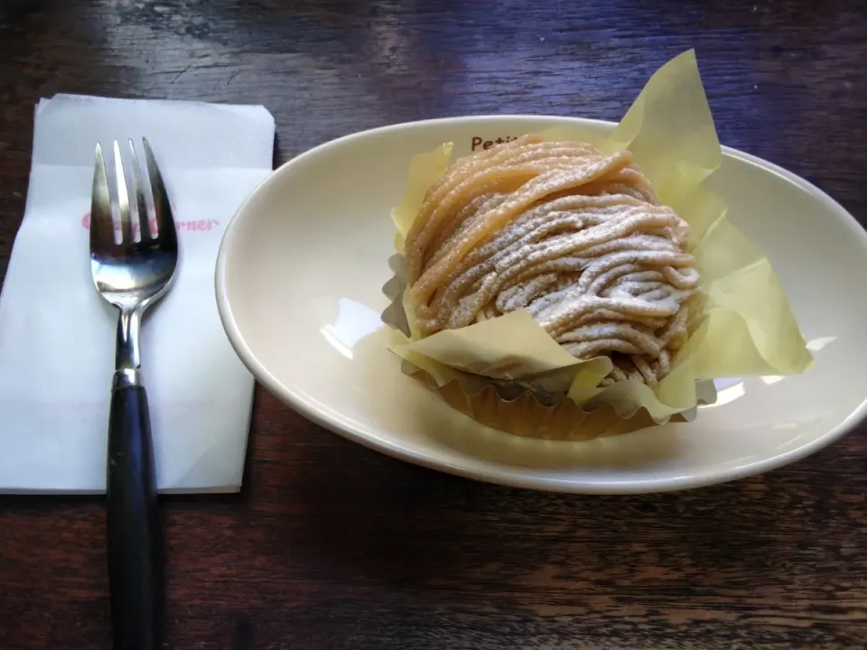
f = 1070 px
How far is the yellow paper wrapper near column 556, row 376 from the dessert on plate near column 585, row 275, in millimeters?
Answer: roughly 24 millimeters
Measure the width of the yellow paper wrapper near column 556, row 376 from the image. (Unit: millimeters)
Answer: roughly 86 millimeters
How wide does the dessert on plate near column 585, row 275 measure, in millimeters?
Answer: roughly 89 millimeters
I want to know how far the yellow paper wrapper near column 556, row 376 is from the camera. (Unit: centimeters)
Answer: roughly 24.5 centimeters
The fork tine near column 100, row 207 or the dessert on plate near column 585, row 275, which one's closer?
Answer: the dessert on plate
